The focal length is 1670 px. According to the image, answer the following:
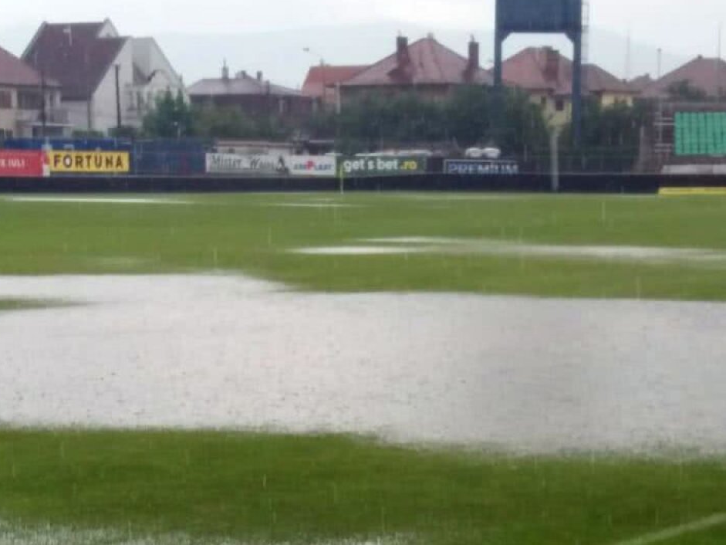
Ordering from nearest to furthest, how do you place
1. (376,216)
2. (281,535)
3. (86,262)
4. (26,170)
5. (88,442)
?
(281,535), (88,442), (86,262), (376,216), (26,170)

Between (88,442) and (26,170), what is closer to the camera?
(88,442)

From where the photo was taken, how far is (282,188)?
225 feet

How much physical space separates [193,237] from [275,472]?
26969 millimetres

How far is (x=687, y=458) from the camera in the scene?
11.1 meters

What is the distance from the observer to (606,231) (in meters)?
39.2

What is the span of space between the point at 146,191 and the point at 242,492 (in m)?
58.1

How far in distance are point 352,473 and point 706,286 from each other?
14.7 meters

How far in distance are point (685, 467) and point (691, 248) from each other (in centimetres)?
2313

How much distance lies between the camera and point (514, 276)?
26.5 m

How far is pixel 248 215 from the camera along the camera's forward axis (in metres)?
48.0

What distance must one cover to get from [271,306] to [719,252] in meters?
12.9

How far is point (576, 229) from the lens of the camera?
1565 inches

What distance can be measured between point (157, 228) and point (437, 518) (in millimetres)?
32783

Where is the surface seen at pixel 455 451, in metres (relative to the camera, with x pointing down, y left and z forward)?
(1.24, -0.64, 11.55)

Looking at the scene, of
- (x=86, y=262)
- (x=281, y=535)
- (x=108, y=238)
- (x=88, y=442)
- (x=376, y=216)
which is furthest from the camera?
(x=376, y=216)

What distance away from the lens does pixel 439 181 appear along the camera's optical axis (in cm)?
6546

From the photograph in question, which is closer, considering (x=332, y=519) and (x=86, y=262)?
(x=332, y=519)

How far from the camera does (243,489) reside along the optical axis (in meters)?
10.3

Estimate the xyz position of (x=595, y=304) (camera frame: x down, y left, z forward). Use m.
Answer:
(0.42, -3.08, 22.06)

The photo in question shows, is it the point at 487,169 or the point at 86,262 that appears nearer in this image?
the point at 86,262

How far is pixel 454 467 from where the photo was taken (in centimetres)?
1099

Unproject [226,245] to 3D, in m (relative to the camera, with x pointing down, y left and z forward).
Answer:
(-0.57, 2.83, 34.84)
